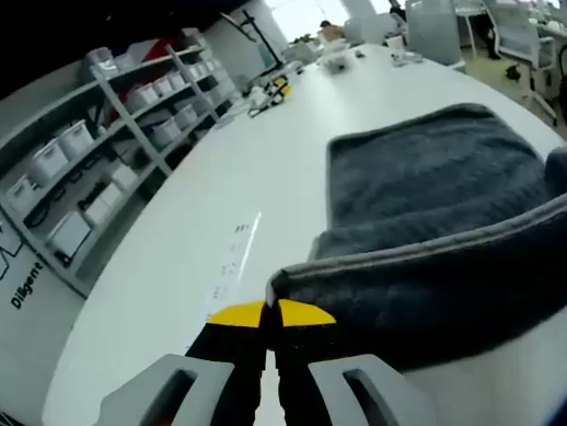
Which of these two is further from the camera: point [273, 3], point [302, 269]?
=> point [273, 3]
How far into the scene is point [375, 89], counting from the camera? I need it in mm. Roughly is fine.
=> roughly 585 millimetres
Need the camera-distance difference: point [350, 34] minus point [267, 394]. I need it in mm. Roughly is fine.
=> roughly 2448 millimetres
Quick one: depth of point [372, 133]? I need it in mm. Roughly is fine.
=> roughly 391 millimetres
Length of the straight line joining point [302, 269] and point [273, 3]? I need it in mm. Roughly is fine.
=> roughly 6310 millimetres
